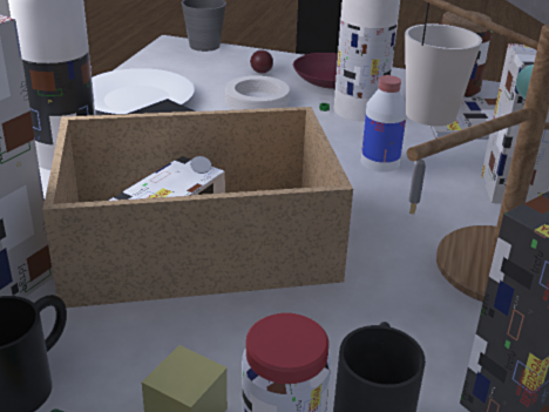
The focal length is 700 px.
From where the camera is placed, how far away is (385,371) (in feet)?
1.93

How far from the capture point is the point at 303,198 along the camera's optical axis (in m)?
0.70

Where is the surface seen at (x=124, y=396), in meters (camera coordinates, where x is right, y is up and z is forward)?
(-0.132, -0.167, 0.630)

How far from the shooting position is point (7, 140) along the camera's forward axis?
650mm

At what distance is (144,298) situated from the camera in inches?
28.98

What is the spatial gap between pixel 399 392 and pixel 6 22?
44.7cm

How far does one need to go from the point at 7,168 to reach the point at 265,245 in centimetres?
26.0

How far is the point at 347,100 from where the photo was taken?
110.6 centimetres

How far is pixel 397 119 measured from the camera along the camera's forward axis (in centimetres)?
93.8

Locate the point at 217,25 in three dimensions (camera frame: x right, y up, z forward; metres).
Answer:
(-0.109, 0.347, 1.334)

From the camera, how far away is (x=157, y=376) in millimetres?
584

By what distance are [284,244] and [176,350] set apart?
174 millimetres

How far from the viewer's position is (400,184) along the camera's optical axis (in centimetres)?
95.2

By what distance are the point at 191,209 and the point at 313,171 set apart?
0.21 meters

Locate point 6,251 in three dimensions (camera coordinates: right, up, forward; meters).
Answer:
(-0.261, -0.044, 0.693)

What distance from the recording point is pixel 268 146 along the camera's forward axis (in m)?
0.88
